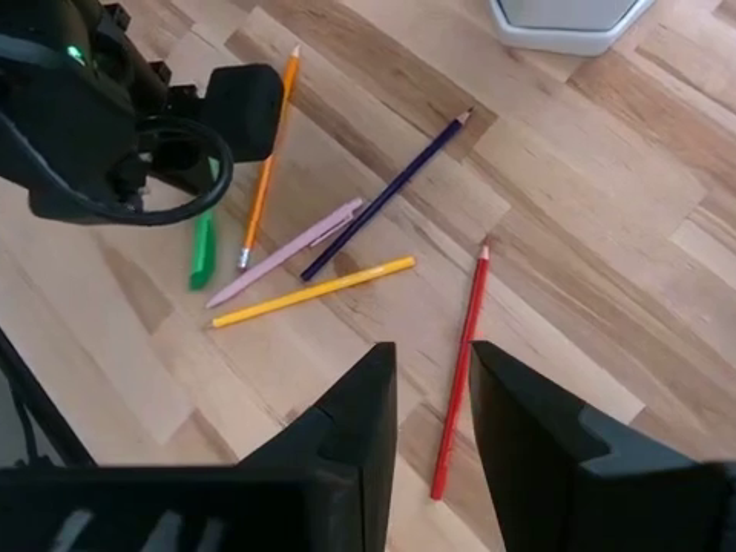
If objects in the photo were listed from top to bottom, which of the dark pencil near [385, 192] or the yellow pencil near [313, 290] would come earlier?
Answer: the dark pencil
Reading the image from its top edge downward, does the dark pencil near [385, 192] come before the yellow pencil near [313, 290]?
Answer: yes
